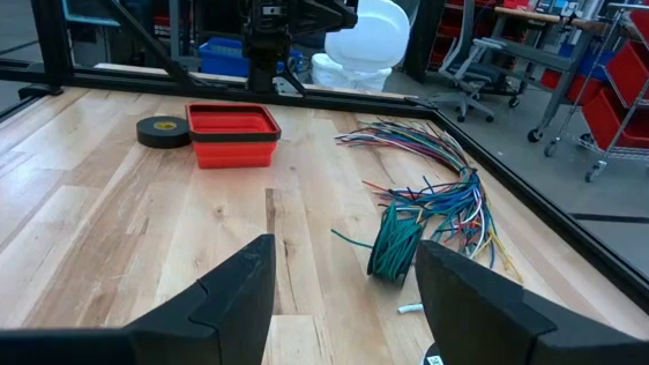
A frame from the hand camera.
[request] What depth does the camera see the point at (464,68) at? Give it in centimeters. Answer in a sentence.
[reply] Its depth is about 354cm.
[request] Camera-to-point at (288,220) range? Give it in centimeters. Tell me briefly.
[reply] 41cm, roughly.
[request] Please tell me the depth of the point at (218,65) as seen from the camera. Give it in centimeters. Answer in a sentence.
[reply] It's 206cm away.
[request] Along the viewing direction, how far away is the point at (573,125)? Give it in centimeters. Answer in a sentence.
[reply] I'd say 335cm.
